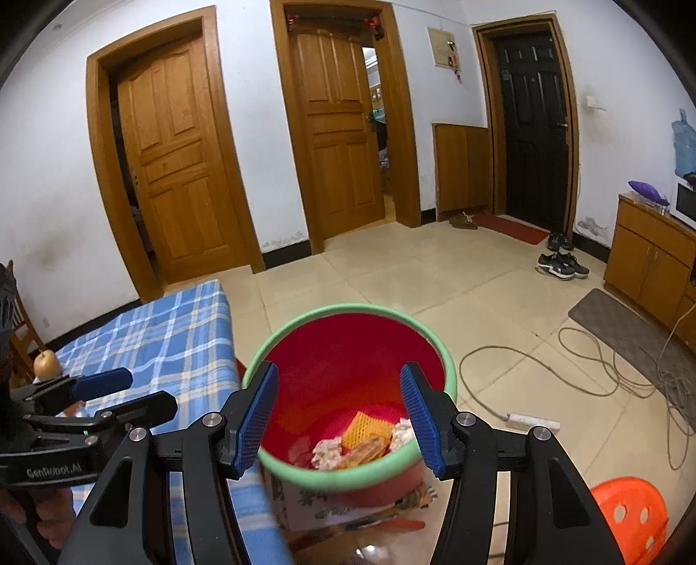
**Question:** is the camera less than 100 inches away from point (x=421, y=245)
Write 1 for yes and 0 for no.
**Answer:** 1

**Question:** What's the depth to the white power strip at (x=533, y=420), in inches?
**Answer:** 22.9 inches

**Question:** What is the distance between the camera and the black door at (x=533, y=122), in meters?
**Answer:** 1.536 meters

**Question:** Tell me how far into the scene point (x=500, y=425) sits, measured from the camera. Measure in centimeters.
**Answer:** 65.3 centimeters

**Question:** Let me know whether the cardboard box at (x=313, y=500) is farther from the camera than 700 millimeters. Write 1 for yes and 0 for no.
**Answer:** 0

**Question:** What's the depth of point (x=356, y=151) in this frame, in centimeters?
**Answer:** 202.7 centimeters

